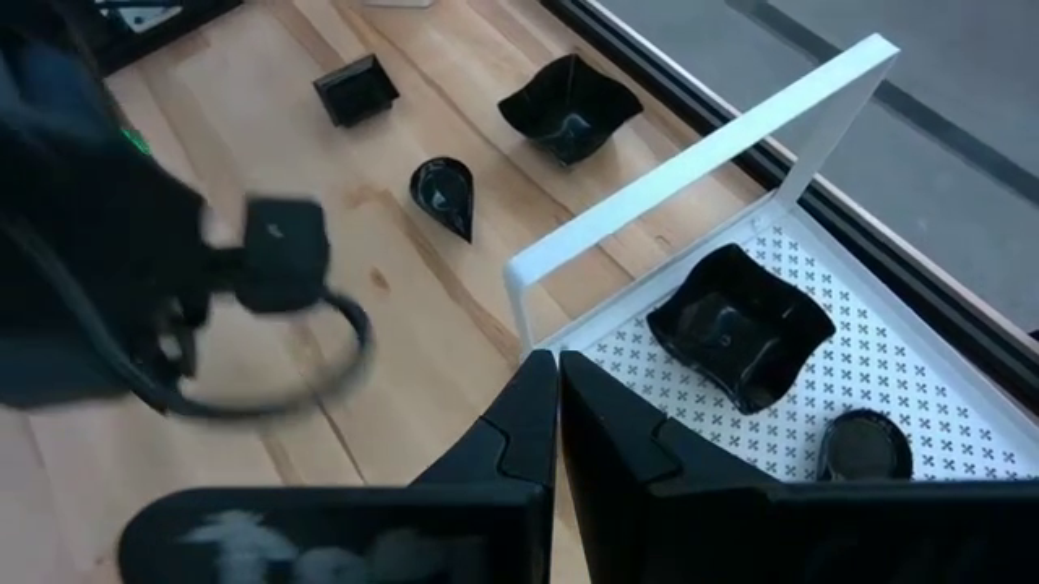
> What is the depth value of the tray? Roughly is fine. Answer in a sentence.
I'd estimate 0.34m.
> is the wavy square plate over 0.04m wide
Yes
> camera to the wavy square plate distance pls
Roughly is fine. Tell me briefly.
Estimated at 0.35m.
